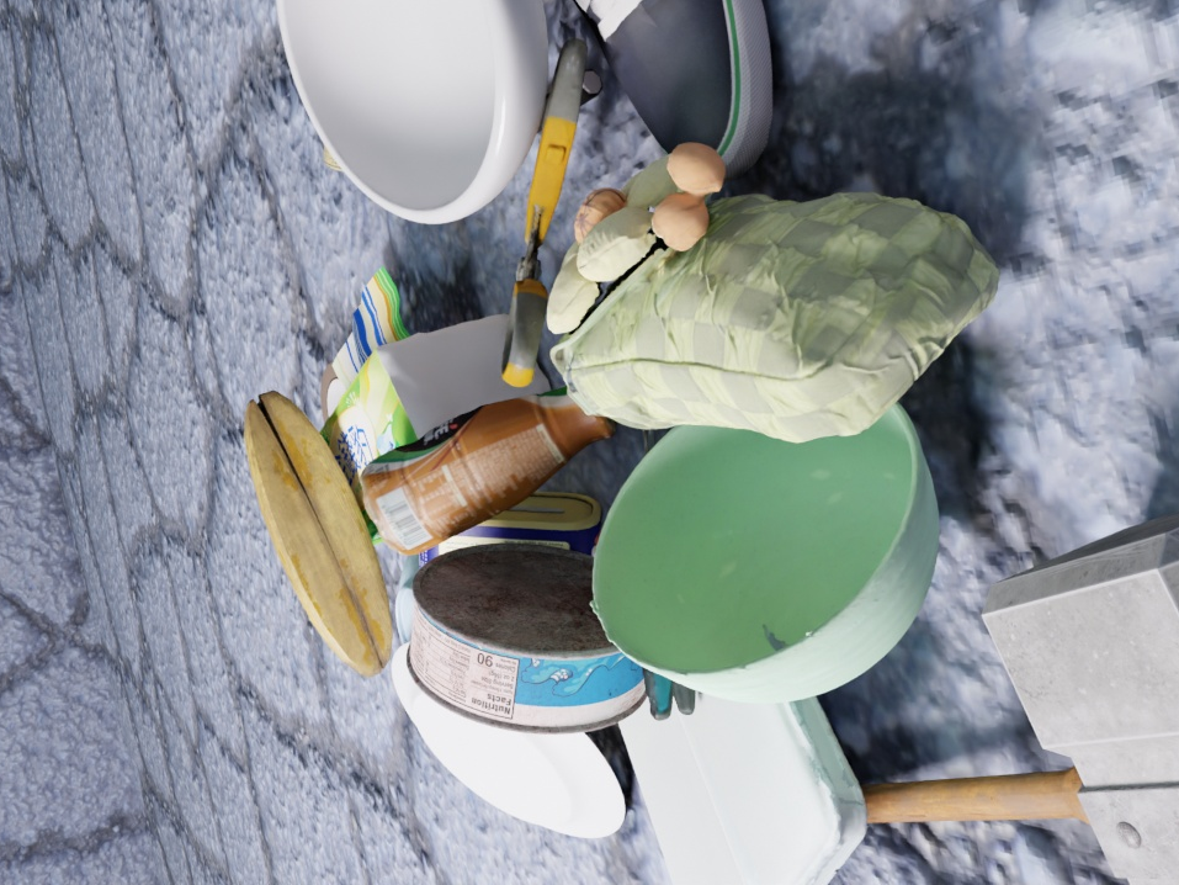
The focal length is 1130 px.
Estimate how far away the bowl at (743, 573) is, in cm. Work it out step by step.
Edges: (594, 553), (938, 553)
Physical size ≈ 14.6 cm
Size in the image = 938 - 594 = 344 px
Depth = focal length × physical size / size in the image = 1130 × 14.6 / 344 = 48.0 cm
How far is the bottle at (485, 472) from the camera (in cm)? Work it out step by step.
Edges: (379, 536), (607, 420)
Physical size ≈ 14.0 cm
Size in the image = √((607 - 379)² + (536 - 420)²) = 256 px
Depth = focal length × physical size / size in the image = 1130 × 14.0 / 256 = 61.8 cm
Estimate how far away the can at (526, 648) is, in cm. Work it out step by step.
Edges: (409, 669), (643, 671)
Physical size ≈ 12.3 cm
Size in the image = √((643 - 409)² + (671 - 669)²) = 234 px
Depth = focal length × physical size / size in the image = 1130 × 12.3 / 234 = 59.4 cm
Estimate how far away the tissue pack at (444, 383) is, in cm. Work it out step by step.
Edges: (324, 409), (508, 316)
Physical size ≈ 13.9 cm
Size in the image = √((508 - 324)² + (409 - 316)²) = 206 px
Depth = focal length × physical size / size in the image = 1130 × 13.9 / 206 = 76.2 cm
